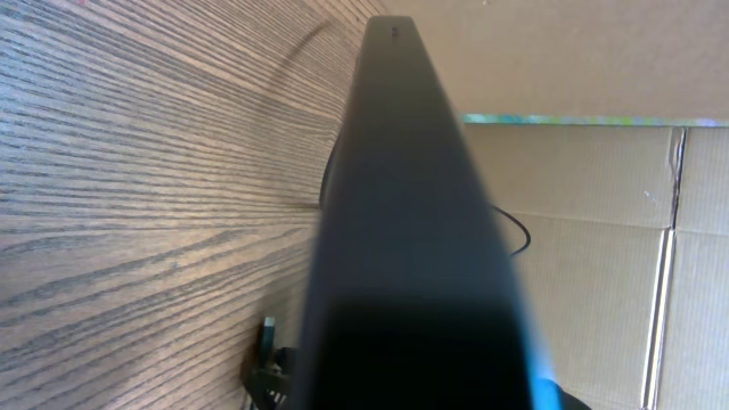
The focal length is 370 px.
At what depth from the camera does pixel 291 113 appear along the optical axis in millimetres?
287

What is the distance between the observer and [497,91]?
69.5cm

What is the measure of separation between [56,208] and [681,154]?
3.194 ft

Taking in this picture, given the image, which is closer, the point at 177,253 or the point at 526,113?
the point at 177,253

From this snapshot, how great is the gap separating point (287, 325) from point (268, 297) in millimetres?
41

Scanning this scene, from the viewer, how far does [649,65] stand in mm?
502

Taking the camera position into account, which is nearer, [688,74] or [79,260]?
[79,260]

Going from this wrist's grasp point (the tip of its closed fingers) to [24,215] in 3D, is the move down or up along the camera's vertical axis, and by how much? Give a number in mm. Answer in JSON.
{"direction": "up", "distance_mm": 30}

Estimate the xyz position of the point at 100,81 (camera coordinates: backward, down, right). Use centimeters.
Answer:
(-16.3, -5.5, -11.8)

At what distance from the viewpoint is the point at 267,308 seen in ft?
0.929

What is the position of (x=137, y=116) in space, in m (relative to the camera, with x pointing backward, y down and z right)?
(-0.179, -0.044, -0.111)

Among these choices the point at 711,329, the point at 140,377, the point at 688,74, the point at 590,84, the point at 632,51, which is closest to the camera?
the point at 140,377

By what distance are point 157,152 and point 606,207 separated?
0.870 meters

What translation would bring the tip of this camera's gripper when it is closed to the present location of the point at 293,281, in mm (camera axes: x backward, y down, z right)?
(-216, 30, -60)

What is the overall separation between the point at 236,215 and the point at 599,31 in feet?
1.511

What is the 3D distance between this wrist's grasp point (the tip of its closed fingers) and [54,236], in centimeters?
14.3

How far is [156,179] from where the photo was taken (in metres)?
0.192

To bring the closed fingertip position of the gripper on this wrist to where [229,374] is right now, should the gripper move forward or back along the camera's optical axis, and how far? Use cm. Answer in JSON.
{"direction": "back", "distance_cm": 2.4}

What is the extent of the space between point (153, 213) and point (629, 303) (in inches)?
35.60

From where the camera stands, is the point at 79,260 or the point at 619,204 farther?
the point at 619,204

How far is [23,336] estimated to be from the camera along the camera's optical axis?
0.147 m

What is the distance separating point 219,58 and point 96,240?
0.401 feet

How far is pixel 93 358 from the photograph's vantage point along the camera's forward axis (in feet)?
0.563

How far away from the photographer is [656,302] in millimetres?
749

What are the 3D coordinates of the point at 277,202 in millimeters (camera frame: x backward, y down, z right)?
(-283, -3, -67)

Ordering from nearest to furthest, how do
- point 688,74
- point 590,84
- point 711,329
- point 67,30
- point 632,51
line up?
1. point 67,30
2. point 632,51
3. point 688,74
4. point 590,84
5. point 711,329

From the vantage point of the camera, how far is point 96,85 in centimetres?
16.2
